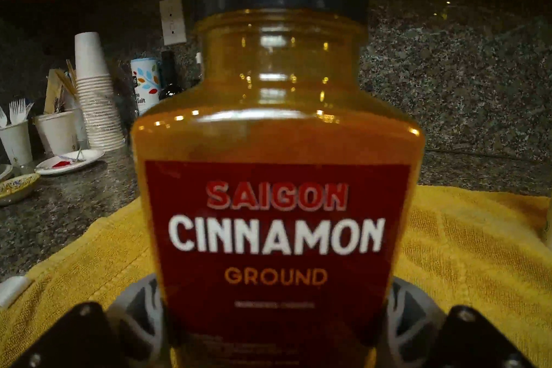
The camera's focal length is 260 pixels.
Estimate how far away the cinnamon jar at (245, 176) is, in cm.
6.7
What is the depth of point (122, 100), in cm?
65.2
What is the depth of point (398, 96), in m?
0.508
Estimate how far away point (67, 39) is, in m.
0.695
